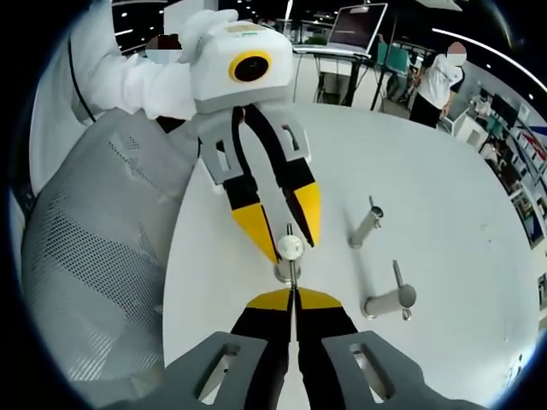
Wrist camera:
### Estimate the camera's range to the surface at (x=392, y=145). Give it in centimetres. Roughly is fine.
34 centimetres.

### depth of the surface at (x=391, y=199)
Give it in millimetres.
243 millimetres.

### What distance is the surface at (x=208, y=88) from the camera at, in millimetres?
92 millimetres.

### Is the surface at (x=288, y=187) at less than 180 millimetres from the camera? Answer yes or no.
Yes.

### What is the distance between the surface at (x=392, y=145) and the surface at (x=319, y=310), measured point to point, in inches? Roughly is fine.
16 inches.

